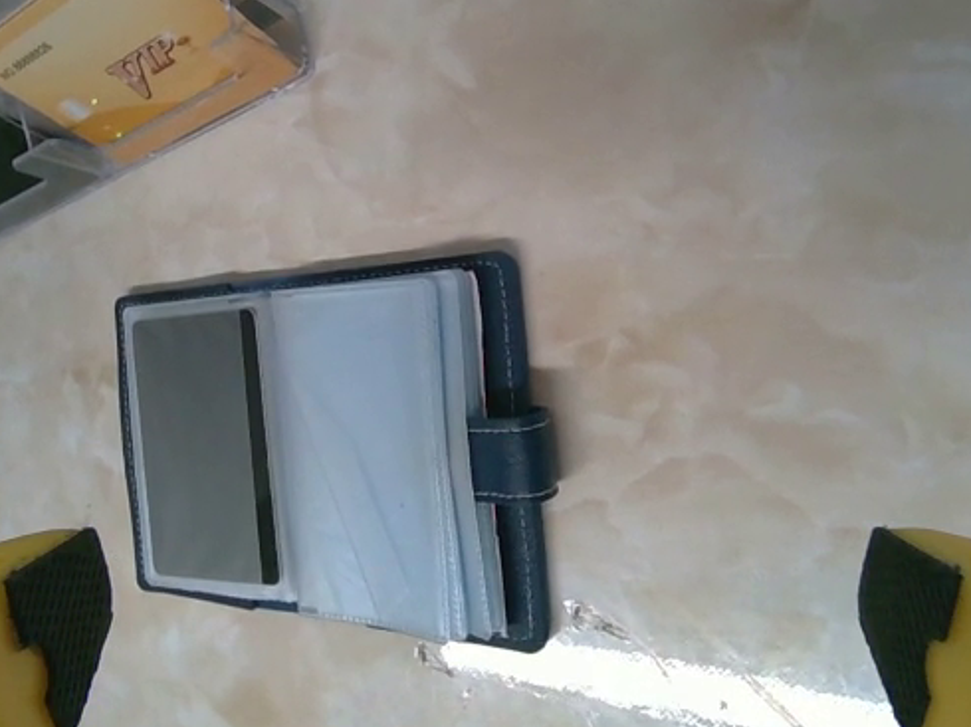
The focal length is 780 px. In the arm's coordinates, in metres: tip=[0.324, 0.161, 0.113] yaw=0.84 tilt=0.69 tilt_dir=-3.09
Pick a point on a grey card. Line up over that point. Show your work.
Grey card: at (201, 446)
Spot straight below the gripper: (705, 430)
Error right in the image ≈ -0.156 m
Error up in the image ≈ -0.016 m
Image right, in the arm's axes = (cos(yaw), sin(yaw)) = (cos(0.84), sin(0.84)) = (0.667, 0.745)
Image up, in the arm's axes = (-sin(yaw), cos(yaw)) = (-0.745, 0.667)
Move = error right × image right + error up × image up = -0.156 × (0.667, 0.745) + (-0.016) × (-0.745, 0.667) = (-0.092, -0.127) m
Target = tip + move = (0.324, 0.161) + (-0.092, -0.127) = (0.232, 0.034) m
Length of the move = √((-0.092)² + (-0.127)²) = 0.157 m
Already lined up (within 0.02 m)? 0.157 ≥ 0.02, so no
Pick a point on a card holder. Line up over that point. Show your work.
Card holder: at (325, 466)
Spot straight below the gripper: (705, 430)
Error right in the image ≈ -0.104 m
Error up in the image ≈ -0.017 m
Image right, in the arm's axes = (cos(yaw), sin(yaw)) = (cos(0.84), sin(0.84)) = (0.667, 0.745)
Image up, in the arm's axes = (-sin(yaw), cos(yaw)) = (-0.745, 0.667)
Move = error right × image right + error up × image up = -0.104 × (0.667, 0.745) + (-0.017) × (-0.745, 0.667) = (-0.057, -0.089) m
Target = tip + move = (0.324, 0.161) + (-0.057, -0.089) = (0.267, 0.072) m
Length of the move = √((-0.057)² + (-0.089)²) = 0.106 m
Already lined up (within 0.02 m)? 0.106 ≥ 0.02, so no
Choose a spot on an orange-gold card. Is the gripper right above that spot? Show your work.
Orange-gold card: at (115, 50)
Spot straight below the gripper: (705, 430)
Error right in the image ≈ -0.159 m
Error up in the image ≈ 0.104 m
Image right, in the arm's axes = (cos(yaw), sin(yaw)) = (cos(0.84), sin(0.84)) = (0.667, 0.745)
Image up, in the arm's axes = (-sin(yaw), cos(yaw)) = (-0.745, 0.667)
Move = error right × image right + error up × image up = -0.159 × (0.667, 0.745) + 0.104 × (-0.745, 0.667) = (-0.184, -0.049) m
Target = tip + move = (0.324, 0.161) + (-0.184, -0.049) = (0.140, 0.112) m
Length of the move = √((-0.184)² + (-0.049)²) = 0.190 m
Lined up (within 0.02 m)? 0.190 ≥ 0.02, so no
